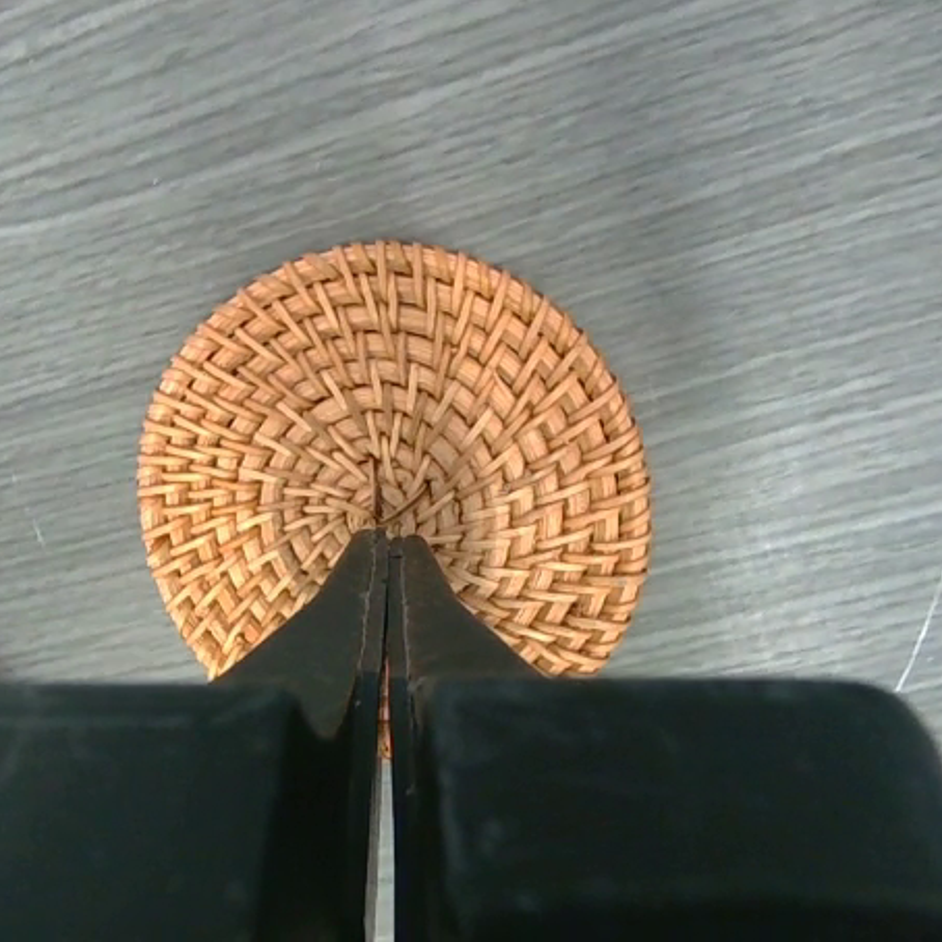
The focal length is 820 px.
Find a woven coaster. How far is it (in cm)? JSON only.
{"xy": [395, 386], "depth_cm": 14.6}
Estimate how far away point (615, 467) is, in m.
0.14
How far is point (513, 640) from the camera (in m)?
0.15
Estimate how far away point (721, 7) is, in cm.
13.7
